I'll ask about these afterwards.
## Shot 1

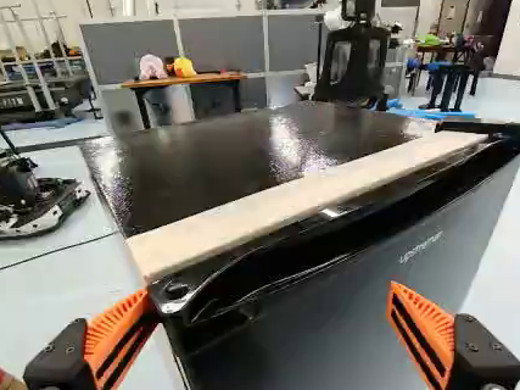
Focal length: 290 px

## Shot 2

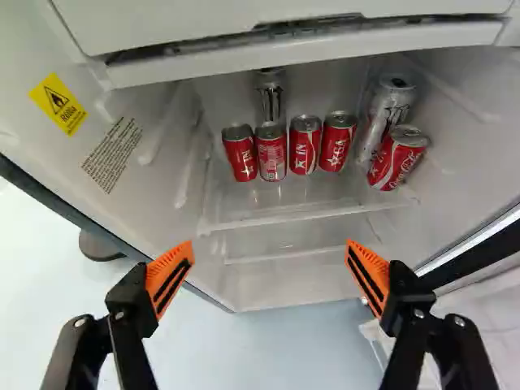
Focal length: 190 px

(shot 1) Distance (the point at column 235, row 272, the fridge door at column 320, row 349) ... 5 in.
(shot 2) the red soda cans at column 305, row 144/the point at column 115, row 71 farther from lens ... The red soda cans at column 305, row 144.
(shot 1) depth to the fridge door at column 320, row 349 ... 9 in.
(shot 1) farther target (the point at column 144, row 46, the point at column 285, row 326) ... The point at column 144, row 46.
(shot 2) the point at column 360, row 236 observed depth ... 21 in.
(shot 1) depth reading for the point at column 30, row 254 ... 62 in.
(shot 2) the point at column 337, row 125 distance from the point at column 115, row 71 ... 12 in.
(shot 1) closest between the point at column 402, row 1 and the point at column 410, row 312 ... The point at column 410, row 312.
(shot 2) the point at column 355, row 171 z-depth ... 17 in.
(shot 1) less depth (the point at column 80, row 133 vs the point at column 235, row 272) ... The point at column 235, row 272.
